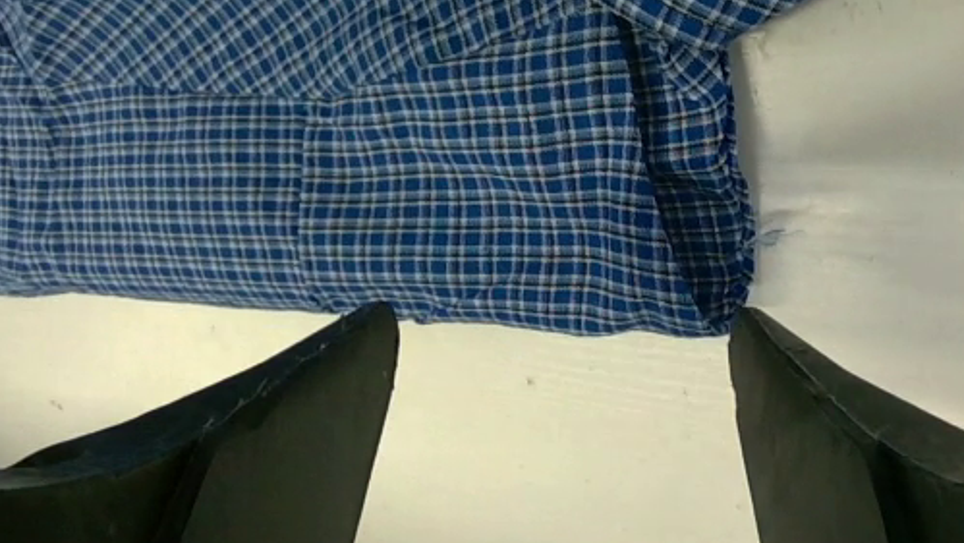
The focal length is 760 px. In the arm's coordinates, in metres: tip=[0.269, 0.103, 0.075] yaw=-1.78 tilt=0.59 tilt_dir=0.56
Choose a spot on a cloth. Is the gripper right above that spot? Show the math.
Cloth: at (431, 91)
Going straight down, the gripper lands at: (631, 245)
Offset right in the picture ≈ -0.060 m
Offset up in the picture ≈ 0.028 m
Picture right, in the arm's axes = (cos(yaw), sin(yaw)) = (cos(-1.78), sin(-1.78)) = (-0.208, -0.978)
Picture up, in the arm's axes = (-sin(yaw), cos(yaw)) = (0.978, -0.208)
Move = offset right × picture right + offset up × picture up = -0.060 × (-0.208, -0.978) + 0.028 × (0.978, -0.208) = (0.040, 0.053) m
New position = tip + move = (0.269, 0.103) + (0.040, 0.053) = (0.309, 0.156) m
Length of the move = √(0.040² + 0.053²) = 0.066 m
Lined up (within 0.02 m)? 0.066 ≥ 0.02, so no
